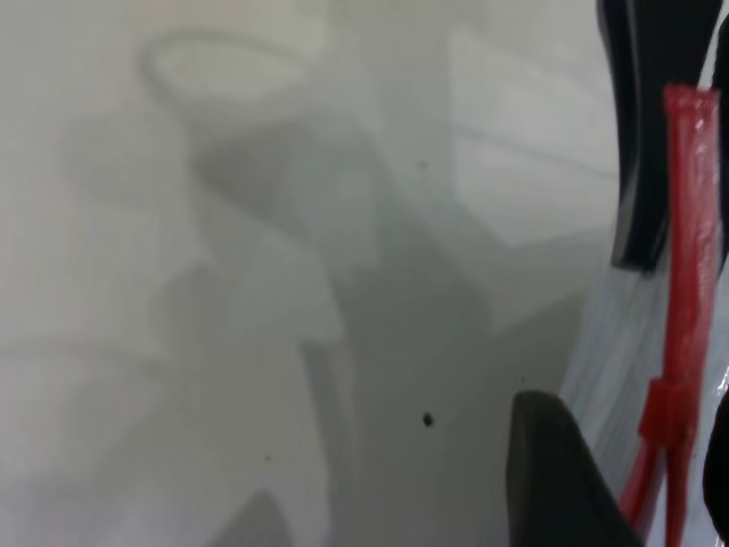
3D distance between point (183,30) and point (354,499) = 7.7in
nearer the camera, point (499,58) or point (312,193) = point (312,193)
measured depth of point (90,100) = 9.9in
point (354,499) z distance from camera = 8.9in
